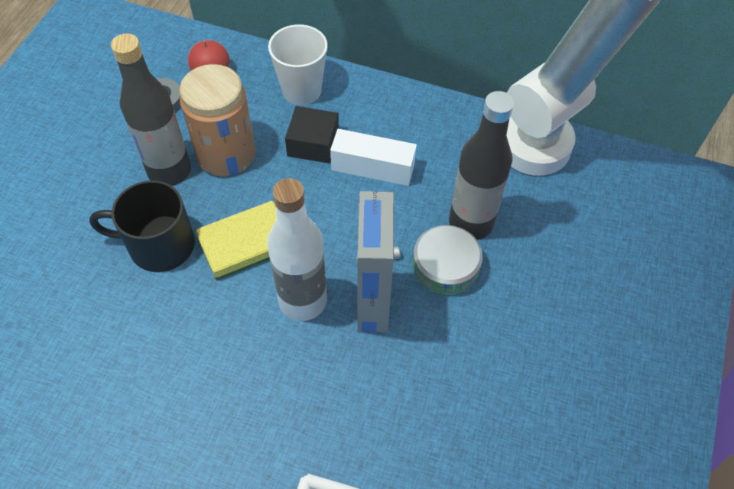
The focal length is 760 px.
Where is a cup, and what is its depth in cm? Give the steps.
Location: (299, 52)
Opposite edges: (291, 25), (315, 100)
Size in the image = sqrt((315 - 291)^2 + (100 - 25)^2) = 79 px
Actual size ≈ 10.8 cm
Depth = focal length * actual size / size in the image = 760 * 10.8 / 79 = 103.9 cm
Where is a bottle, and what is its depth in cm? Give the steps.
Location: (150, 115)
Opposite edges: (124, 117), (171, 102)
Size in the image = sqrt((171 - 124)^2 + (117 - 102)^2) = 49 px
Actual size ≈ 5.8 cm
Depth = focal length * actual size / size in the image = 760 * 5.8 / 49 = 90.0 cm
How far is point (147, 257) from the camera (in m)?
0.920
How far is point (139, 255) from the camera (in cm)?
92.1
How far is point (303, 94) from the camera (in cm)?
107.5
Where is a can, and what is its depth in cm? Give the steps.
Location: (446, 259)
Opposite edges: (413, 259), (482, 259)
Size in the image = 482 - 413 = 69 px
Actual size ≈ 8.4 cm
Depth = focal length * actual size / size in the image = 760 * 8.4 / 69 = 92.5 cm
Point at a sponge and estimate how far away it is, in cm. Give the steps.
Location: (238, 240)
Opposite edges: (234, 215), (253, 265)
Size in the image = sqrt((253 - 234)^2 + (265 - 215)^2) = 53 px
Actual size ≈ 7.1 cm
Depth = focal length * actual size / size in the image = 760 * 7.1 / 53 = 101.8 cm
